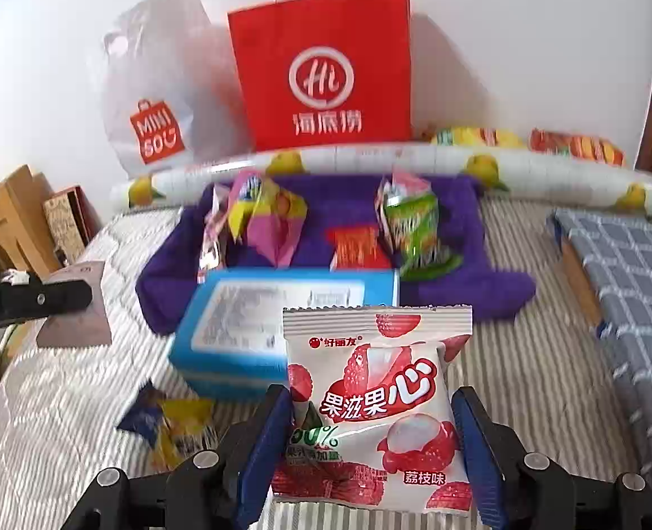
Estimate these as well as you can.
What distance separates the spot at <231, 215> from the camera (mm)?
356 mm.
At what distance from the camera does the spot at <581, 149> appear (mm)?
419 mm.
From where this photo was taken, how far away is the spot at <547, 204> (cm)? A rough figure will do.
40 cm.
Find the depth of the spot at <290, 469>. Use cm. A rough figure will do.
10 cm.
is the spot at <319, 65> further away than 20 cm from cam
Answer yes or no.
Yes.
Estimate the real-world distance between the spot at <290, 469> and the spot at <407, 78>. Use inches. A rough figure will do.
17 in.
